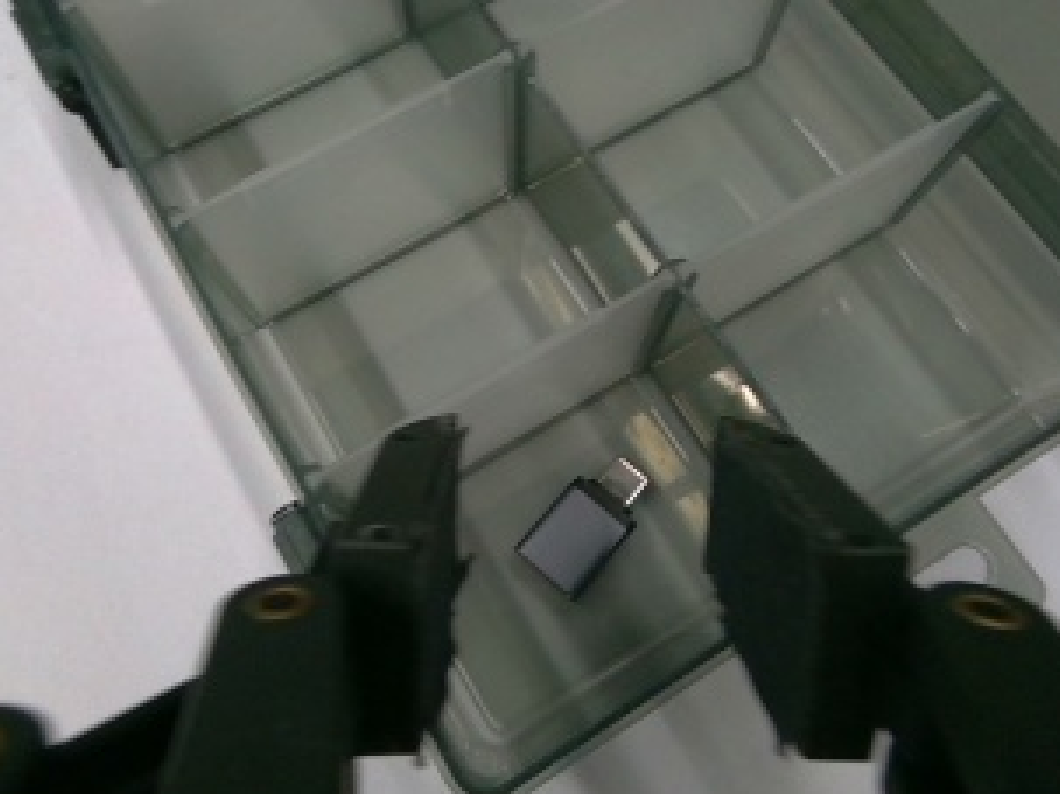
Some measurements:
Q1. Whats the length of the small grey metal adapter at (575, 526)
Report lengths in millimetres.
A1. Roughly 27mm at its longest.

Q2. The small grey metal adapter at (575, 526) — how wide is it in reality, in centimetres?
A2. Somewhere near 1.3cm.

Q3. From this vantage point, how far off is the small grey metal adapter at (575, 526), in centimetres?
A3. That's 14.0cm.

